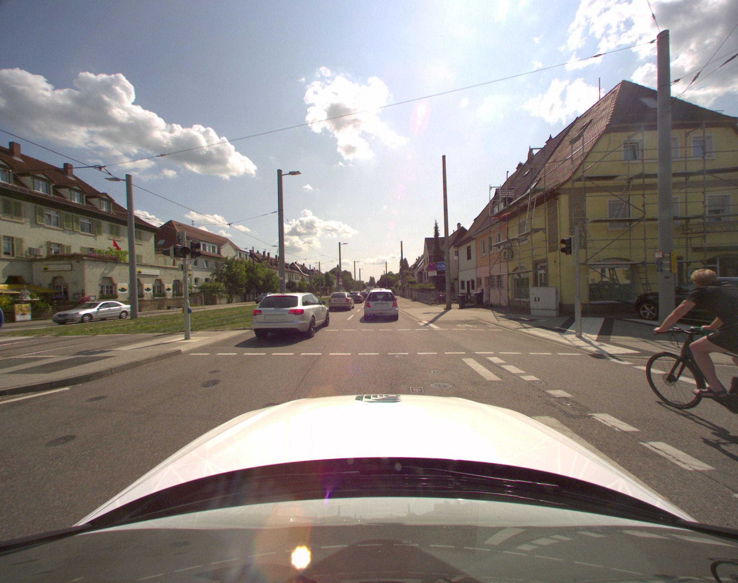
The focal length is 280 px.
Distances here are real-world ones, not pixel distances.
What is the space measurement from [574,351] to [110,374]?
10173 mm

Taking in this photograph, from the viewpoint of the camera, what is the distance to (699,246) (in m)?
12.4

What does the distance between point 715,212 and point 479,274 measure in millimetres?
13774

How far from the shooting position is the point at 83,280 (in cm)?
2368

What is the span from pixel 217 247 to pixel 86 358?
173 feet

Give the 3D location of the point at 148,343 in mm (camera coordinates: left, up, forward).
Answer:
(6920, -1630, 8466)

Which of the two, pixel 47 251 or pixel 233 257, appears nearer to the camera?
pixel 47 251

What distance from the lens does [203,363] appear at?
6.13 meters

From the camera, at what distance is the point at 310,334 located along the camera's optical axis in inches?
343

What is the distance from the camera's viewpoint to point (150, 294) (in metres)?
30.4

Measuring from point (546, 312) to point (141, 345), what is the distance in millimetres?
15928

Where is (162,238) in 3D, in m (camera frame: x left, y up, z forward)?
(33.91, 8.17, 44.26)

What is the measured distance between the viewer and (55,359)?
6.88 metres

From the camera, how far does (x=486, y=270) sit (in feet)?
77.2

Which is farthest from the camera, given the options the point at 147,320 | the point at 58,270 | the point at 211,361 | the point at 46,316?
the point at 58,270

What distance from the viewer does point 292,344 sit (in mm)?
8027

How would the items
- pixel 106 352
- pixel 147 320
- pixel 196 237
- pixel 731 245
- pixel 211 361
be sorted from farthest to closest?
1. pixel 196 237
2. pixel 147 320
3. pixel 731 245
4. pixel 106 352
5. pixel 211 361

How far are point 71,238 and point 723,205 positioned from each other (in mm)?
47275

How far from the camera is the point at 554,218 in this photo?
14.2 meters

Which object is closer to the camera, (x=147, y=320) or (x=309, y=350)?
(x=309, y=350)

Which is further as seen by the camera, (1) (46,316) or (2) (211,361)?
(1) (46,316)

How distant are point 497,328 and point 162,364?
10648 millimetres

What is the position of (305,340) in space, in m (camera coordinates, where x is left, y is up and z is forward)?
(2.12, -1.55, 8.54)
